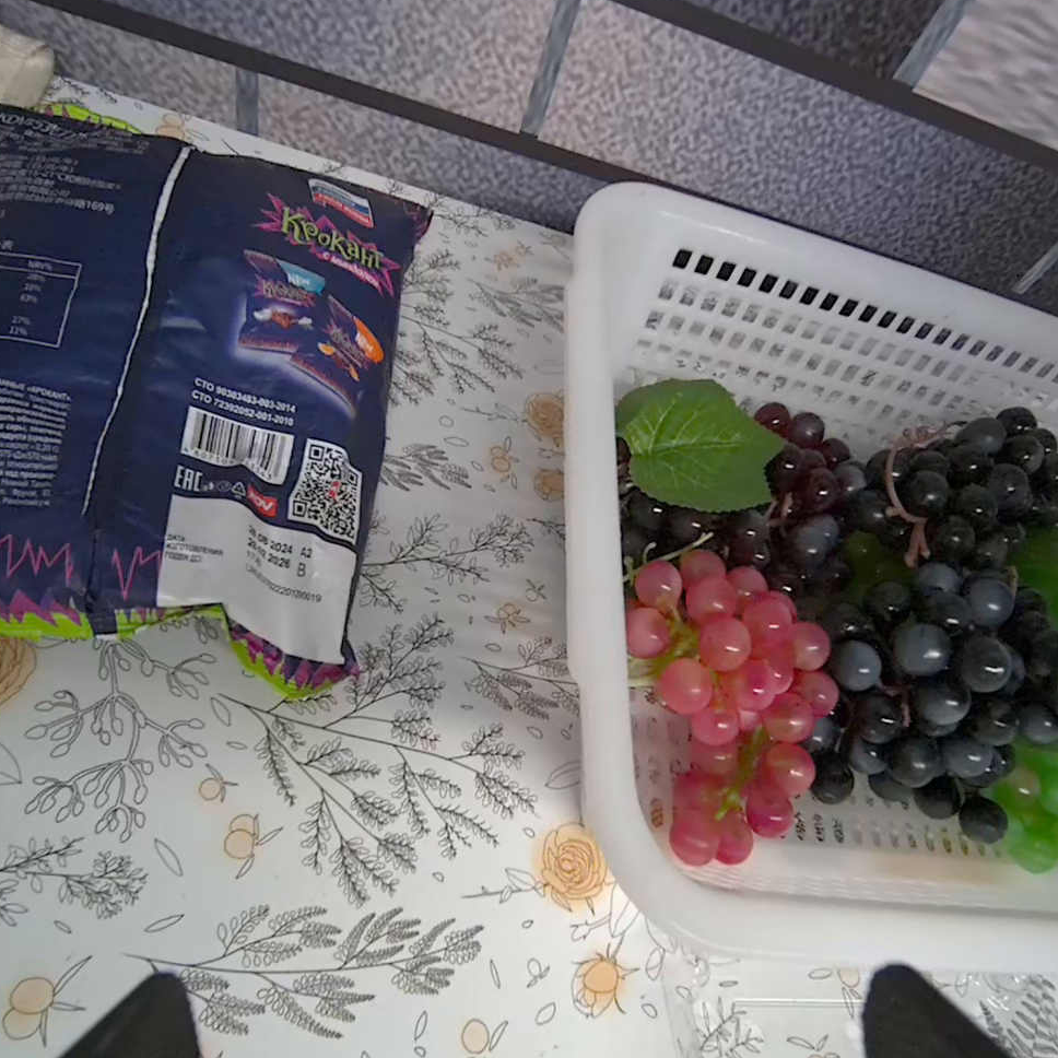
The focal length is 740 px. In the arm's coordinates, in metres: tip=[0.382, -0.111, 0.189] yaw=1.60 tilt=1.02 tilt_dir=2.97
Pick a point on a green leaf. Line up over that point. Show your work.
Green leaf: pixel (701, 447)
Where the gripper would land: (352, 1020)
Error right in the image ≈ 0.115 m
Error up in the image ≈ 0.196 m
Image right, in the arm's axes = (cos(yaw), sin(yaw)) = (cos(1.60), sin(1.60)) = (-0.029, 1.000)
Image up, in the arm's axes = (-sin(yaw), cos(yaw)) = (-1.000, -0.029)
Move = error right × image right + error up × image up = 0.115 × (-0.029, 1.000) + 0.196 × (-1.000, -0.029) = (-0.199, 0.109) m
Goal = tip + move = (0.382, -0.111) + (-0.199, 0.109) = (0.183, -0.002) m
Distance to move = √((-0.199)² + 0.109²) = 0.227 m
Already lined up (within 0.02 m)? 0.227 ≥ 0.02, so no
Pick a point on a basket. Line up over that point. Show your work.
Basket: pixel (708, 293)
Where the gripper would land: (352, 1020)
Error right in the image ≈ 0.113 m
Error up in the image ≈ 0.257 m
Image right, in the arm's axes = (cos(yaw), sin(yaw)) = (cos(1.60), sin(1.60)) = (-0.029, 1.000)
Image up, in the arm's axes = (-sin(yaw), cos(yaw)) = (-1.000, -0.029)
Move = error right × image right + error up × image up = 0.113 × (-0.029, 1.000) + 0.257 × (-1.000, -0.029) = (-0.260, 0.106) m
Goal = tip + move = (0.382, -0.111) + (-0.260, 0.106) = (0.122, -0.005) m
Distance to move = √((-0.260)² + 0.106²) = 0.281 m
Already lined up (within 0.02 m)? 0.281 ≥ 0.02, so no
